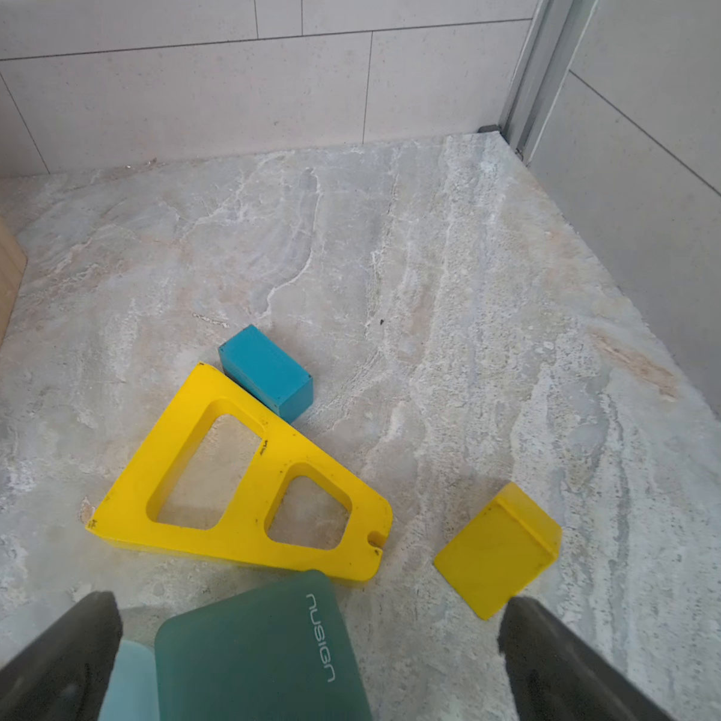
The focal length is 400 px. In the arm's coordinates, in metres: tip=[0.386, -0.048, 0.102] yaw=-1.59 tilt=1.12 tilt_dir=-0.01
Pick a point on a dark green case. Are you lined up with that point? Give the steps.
Dark green case: at (259, 648)
Where the gripper would land if lowered straight down: (315, 648)
Gap right in the image ≈ -0.020 m
Gap up in the image ≈ 0.001 m
Image right, in the arm's axes = (cos(yaw), sin(yaw)) = (cos(-1.59), sin(-1.59)) = (-0.019, -1.000)
Image up, in the arm's axes = (-sin(yaw), cos(yaw)) = (1.000, -0.019)
Move = gap right × image right + gap up × image up = -0.020 × (-0.019, -1.000) + 0.001 × (1.000, -0.019) = (0.001, 0.020) m
New position = tip + move = (0.386, -0.048) + (0.001, 0.020) = (0.387, -0.028) m
Length of the move = √(0.001² + 0.020²) = 0.02002 m
Lined up (within 0.02 m)? 0.02002 ≥ 0.02, so no
